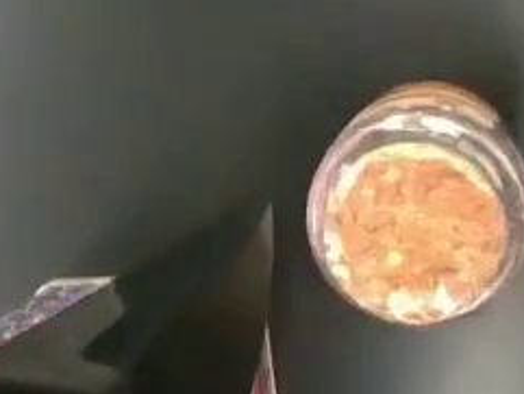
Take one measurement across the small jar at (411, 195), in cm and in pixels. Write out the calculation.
Actual size ≈ 3.7 cm
Edge pixels: (345, 129), (500, 284)
Size in the image = √((500 − 345)² + (284 − 129)²) = 219 px
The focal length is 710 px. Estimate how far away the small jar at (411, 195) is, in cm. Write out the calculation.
Distance = focal length × actual size ÷ size in the image = 710 × 3.7 ÷ 219 = 12.0 cm
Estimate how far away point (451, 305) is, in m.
0.116
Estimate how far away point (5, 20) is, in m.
0.186
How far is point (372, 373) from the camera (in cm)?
18.3
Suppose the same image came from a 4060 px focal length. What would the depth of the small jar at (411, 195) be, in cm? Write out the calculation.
Distance = focal length × actual size ÷ size in the image = 4060 × 3.7 ÷ 219 = 68.6 cm
